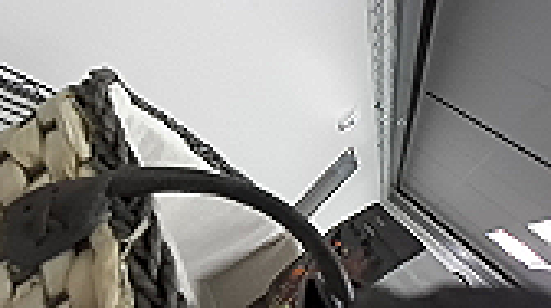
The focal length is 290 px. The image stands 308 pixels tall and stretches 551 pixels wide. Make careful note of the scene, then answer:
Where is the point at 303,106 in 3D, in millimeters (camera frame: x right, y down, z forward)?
(118, -208, 1095)

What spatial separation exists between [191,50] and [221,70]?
10.2 centimetres

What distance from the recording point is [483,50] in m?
1.343

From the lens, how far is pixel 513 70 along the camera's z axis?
51.58 inches

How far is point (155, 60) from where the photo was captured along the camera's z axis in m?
0.608

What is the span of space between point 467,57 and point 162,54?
4.849 ft

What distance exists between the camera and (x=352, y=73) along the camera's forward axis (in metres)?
1.178

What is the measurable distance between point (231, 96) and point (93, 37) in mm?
368

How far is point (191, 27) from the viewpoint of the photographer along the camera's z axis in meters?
0.614

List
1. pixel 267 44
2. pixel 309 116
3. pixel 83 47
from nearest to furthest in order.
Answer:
pixel 83 47, pixel 267 44, pixel 309 116

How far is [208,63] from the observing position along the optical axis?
0.701 metres

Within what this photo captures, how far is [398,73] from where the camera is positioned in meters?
1.363

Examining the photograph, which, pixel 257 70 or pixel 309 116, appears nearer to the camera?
pixel 257 70

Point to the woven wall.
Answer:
(50, 165)

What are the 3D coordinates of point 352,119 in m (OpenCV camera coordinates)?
(0.396, -0.209, 1.441)

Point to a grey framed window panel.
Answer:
(483, 122)

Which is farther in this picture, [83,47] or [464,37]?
[464,37]

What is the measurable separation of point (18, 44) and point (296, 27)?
621mm

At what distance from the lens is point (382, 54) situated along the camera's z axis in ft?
3.857
